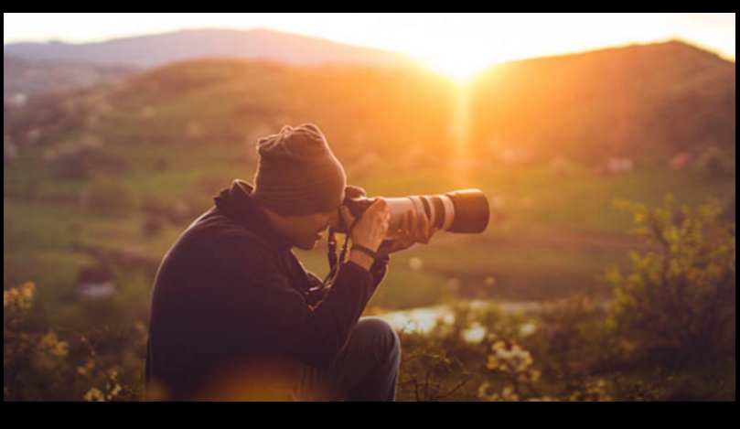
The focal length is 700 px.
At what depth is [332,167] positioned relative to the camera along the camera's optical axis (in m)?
2.33

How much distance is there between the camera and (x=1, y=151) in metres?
3.18

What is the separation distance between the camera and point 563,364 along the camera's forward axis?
4813 millimetres

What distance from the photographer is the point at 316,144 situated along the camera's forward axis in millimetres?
2263

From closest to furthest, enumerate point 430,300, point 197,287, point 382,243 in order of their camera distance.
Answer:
point 197,287
point 382,243
point 430,300

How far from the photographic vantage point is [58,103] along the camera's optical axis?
89.8ft

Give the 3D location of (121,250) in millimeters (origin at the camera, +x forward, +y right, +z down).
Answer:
(17133, -6106, 876)

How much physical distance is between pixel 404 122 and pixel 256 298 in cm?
2026

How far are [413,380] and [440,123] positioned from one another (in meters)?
19.2

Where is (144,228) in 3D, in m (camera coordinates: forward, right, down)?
(19.09, -6.18, 0.38)

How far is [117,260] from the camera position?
52.8ft

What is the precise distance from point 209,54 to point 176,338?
3231 centimetres

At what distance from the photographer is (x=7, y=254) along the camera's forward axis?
14.9 metres

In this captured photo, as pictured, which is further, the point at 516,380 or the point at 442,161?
the point at 442,161

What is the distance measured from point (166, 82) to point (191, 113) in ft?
17.5

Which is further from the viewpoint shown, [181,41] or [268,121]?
[181,41]

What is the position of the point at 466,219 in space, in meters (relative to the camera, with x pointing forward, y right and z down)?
(2.82, 0.39, 0.02)

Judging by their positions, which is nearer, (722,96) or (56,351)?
(56,351)

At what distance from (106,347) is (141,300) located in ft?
23.9

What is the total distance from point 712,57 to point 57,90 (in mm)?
21976

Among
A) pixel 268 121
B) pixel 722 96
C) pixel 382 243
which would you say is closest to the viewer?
pixel 382 243

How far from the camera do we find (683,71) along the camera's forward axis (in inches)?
590

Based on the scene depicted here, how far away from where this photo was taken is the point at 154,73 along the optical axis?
3340 cm
